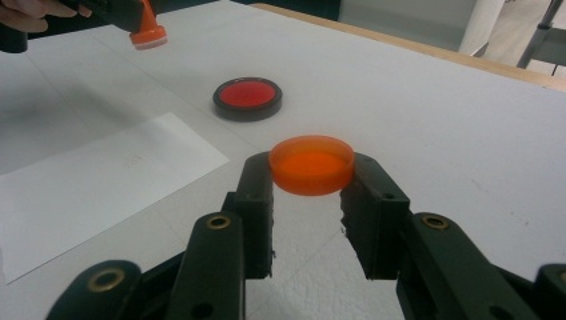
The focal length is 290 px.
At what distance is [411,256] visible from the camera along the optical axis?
6.9cm

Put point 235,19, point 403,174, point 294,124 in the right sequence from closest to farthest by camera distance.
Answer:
point 403,174 < point 294,124 < point 235,19

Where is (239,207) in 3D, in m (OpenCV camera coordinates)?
(-0.011, 0.012, 0.075)

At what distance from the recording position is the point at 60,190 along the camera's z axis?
209 millimetres

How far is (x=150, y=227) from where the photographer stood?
0.184m

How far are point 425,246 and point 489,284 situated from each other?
0.013 m

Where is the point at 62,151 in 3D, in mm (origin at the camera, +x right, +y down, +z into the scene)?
(-186, -8, 243)

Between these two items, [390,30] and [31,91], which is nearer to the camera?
[31,91]

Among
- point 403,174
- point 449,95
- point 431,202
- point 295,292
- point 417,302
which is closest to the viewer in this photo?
point 417,302

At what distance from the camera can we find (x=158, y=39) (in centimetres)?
21.0

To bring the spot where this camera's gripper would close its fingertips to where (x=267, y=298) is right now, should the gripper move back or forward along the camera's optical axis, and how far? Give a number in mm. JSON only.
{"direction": "forward", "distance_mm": 37}

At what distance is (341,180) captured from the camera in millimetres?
93

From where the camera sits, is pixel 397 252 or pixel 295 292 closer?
pixel 397 252

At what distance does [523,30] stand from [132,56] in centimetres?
302.3

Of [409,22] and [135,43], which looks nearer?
[135,43]

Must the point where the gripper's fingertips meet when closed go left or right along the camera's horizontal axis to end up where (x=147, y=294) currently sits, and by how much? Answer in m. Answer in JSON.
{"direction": "left", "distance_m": 0.038}

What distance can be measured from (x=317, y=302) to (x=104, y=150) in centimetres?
21.0

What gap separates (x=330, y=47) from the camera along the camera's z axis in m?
0.415

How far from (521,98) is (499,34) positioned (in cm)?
259.4

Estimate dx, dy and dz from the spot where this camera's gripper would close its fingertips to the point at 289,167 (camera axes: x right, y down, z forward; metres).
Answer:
(-0.007, -0.006, -0.013)

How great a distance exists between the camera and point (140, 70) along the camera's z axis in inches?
14.31

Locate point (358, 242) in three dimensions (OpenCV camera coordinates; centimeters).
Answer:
(2.3, 2.4, 8.6)

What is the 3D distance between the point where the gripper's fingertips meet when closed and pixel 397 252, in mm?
45

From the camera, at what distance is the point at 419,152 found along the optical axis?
23.6 centimetres

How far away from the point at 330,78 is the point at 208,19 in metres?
0.304

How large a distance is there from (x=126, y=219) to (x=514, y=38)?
289.1 centimetres

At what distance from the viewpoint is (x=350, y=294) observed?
0.150 meters
